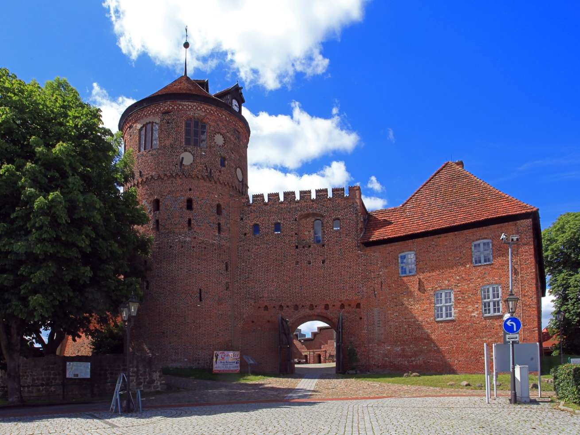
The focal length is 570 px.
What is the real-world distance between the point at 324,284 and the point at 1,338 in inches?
640

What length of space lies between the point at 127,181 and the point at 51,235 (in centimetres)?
850

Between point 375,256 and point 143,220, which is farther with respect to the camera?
point 375,256

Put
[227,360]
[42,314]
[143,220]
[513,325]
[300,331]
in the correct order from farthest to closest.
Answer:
[300,331] > [227,360] > [143,220] > [42,314] > [513,325]

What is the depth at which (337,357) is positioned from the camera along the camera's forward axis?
29.8m

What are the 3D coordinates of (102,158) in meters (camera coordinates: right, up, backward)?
(-7.32, 2.30, -22.29)

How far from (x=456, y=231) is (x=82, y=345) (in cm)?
2238

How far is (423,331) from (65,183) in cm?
1801

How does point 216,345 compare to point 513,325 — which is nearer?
point 513,325

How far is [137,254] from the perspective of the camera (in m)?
27.7

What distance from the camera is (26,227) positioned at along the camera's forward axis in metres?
19.1

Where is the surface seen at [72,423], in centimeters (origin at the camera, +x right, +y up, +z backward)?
(-559, -530, -1464)

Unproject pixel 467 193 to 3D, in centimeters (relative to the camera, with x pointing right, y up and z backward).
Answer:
(896, 120, -2900)

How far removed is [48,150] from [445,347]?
19.6m

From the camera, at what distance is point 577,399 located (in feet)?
51.9

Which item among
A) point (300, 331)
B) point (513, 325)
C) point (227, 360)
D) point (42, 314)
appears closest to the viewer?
point (513, 325)

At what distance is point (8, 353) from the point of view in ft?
68.2

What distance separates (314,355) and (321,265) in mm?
23009

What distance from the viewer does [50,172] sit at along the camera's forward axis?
1950 centimetres

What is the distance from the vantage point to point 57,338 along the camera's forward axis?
80.6 ft

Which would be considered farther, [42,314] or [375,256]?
[375,256]

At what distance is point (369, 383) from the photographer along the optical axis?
24449 mm

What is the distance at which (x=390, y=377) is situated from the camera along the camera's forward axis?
26918 mm
